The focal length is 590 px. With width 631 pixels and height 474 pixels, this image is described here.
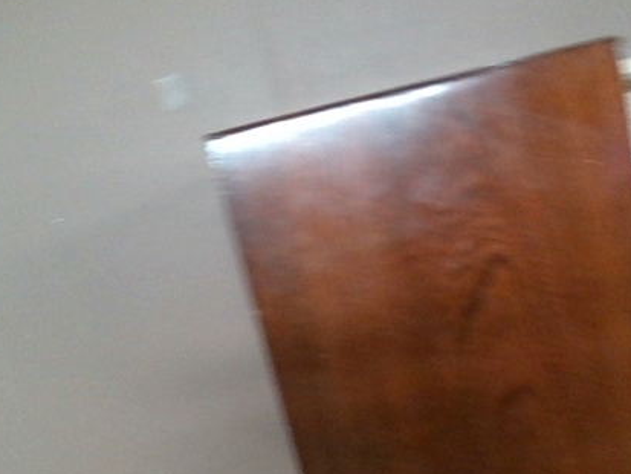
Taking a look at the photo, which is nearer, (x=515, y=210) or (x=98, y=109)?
(x=515, y=210)

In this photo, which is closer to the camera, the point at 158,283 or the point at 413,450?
the point at 413,450

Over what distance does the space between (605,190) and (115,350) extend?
0.468 meters

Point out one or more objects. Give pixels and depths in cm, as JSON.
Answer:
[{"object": "box", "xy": [451, 317], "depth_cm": 36.9}]

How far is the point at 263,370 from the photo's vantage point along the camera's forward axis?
0.591m

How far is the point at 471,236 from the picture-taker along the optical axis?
365 mm

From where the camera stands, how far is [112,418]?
1.967 feet

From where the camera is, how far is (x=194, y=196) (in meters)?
0.580

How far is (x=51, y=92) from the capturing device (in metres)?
0.578

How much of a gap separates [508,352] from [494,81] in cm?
16.8

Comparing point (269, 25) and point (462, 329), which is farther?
point (269, 25)

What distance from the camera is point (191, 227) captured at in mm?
583

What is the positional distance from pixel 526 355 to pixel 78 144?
17.58 inches

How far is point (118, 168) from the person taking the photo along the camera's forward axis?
581mm

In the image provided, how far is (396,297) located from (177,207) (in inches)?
11.33

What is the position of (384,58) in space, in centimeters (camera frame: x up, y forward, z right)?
(16.5, 56.5, 6.5)

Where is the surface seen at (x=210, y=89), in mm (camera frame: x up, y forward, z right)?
(136, 572, -97)

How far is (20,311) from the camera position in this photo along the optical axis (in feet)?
1.952
